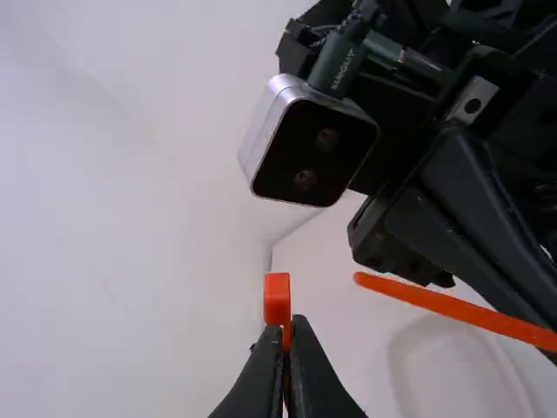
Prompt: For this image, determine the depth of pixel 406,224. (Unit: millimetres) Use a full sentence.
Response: Along the camera's viewing axis, pixel 406,224 is 132 millimetres out.

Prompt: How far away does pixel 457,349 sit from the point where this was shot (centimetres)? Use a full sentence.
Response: The depth of pixel 457,349 is 45.5 centimetres.

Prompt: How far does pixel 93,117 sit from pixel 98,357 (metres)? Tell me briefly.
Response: Straight-line distance, pixel 98,357 to pixel 93,117: 0.528 metres.

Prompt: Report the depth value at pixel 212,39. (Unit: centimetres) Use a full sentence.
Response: Along the camera's viewing axis, pixel 212,39 is 76.5 centimetres out.

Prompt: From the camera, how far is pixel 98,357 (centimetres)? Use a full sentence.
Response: From the viewpoint of this photo, pixel 98,357 is 46.2 centimetres away.

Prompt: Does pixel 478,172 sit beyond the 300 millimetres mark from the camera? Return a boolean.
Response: false

